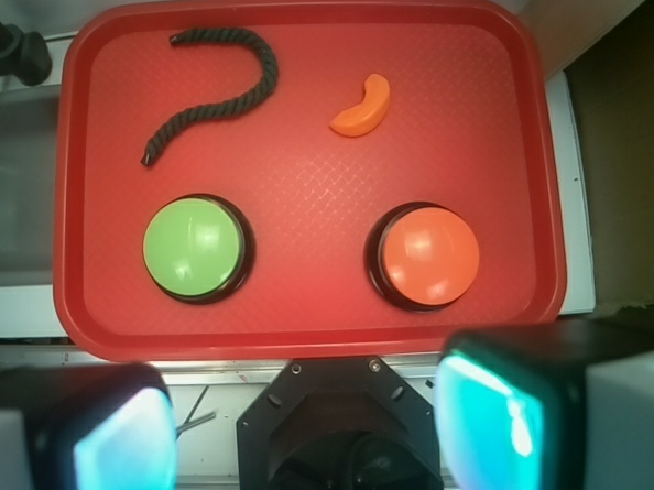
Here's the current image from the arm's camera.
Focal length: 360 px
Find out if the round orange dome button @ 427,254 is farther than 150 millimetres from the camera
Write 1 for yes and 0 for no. 1
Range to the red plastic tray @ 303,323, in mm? 303 millimetres
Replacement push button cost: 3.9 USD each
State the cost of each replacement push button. 3.9 USD
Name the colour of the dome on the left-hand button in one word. Green
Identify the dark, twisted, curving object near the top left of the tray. It is a short piece of dark rope.
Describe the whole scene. A red tray seen from above holds a dark piece of rope, a small orange curved piece, and two dome-topped buttons, one green and one orange. Parts of the gripper, with glowing bluish surfaces, show along the bottom edge of the view.
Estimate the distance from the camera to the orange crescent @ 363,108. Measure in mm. 312 millimetres
